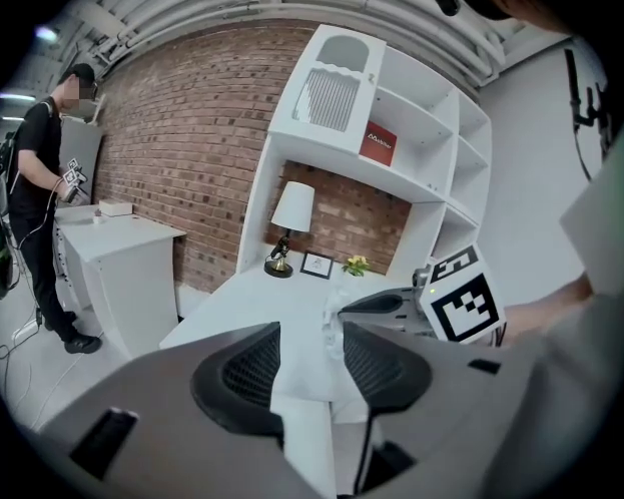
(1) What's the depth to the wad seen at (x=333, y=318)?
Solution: 224 mm
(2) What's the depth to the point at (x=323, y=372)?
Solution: 263 mm
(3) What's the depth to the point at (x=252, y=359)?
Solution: 64 mm
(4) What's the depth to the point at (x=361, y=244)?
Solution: 835 mm
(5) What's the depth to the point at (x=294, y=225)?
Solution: 555 mm
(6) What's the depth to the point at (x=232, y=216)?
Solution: 788 mm
